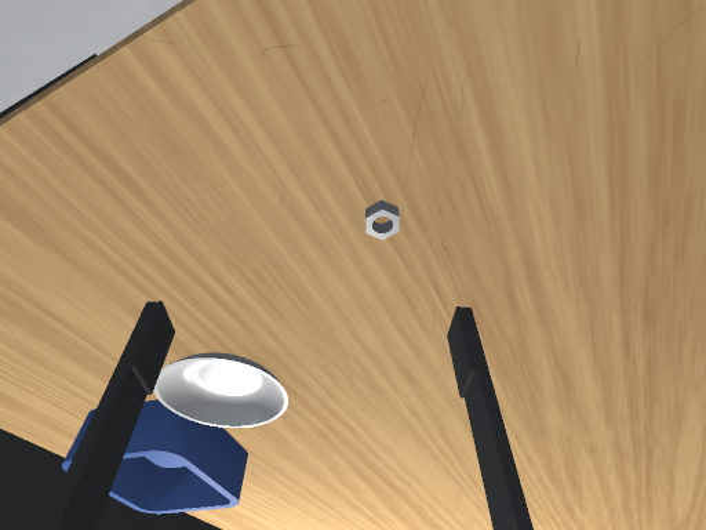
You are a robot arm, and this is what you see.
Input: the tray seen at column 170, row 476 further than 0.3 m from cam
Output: yes
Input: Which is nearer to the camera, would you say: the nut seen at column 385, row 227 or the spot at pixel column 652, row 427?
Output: the nut seen at column 385, row 227
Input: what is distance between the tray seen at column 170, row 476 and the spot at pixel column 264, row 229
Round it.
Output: about 0.33 m
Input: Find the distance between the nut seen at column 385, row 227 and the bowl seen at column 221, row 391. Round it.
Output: about 0.19 m
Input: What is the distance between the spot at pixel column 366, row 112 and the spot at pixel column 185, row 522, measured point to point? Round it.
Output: about 0.93 m
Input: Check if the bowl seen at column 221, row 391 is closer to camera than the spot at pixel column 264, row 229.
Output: no
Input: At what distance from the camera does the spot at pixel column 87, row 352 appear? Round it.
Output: about 0.29 m
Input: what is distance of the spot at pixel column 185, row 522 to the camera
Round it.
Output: about 0.82 m
